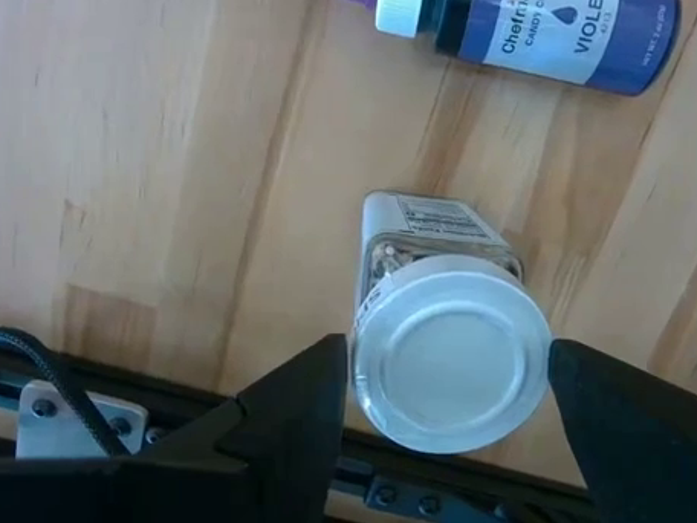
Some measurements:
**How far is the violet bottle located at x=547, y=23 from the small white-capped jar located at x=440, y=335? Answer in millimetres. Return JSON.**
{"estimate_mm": 95}

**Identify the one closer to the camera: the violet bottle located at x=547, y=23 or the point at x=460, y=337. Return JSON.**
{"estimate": "point at x=460, y=337"}

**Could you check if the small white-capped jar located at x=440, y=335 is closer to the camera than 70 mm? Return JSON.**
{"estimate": false}

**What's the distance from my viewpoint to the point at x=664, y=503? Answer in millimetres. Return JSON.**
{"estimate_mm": 63}

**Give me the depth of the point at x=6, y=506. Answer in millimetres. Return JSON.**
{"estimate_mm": 38}

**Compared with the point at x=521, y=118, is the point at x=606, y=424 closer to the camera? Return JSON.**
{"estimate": true}

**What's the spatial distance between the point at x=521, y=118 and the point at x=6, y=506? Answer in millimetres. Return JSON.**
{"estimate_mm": 166}

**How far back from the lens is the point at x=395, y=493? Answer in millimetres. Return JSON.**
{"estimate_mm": 187}

